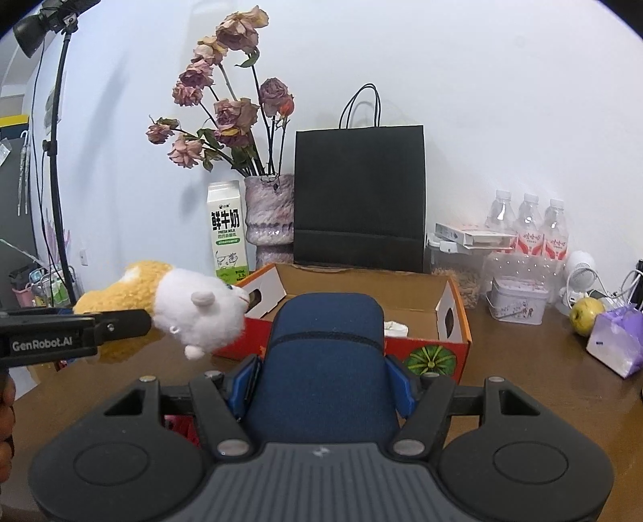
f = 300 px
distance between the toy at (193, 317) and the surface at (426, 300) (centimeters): 42.1
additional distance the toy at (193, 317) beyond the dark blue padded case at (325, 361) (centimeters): 5.8
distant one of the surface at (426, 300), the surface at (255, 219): surface at (255, 219)
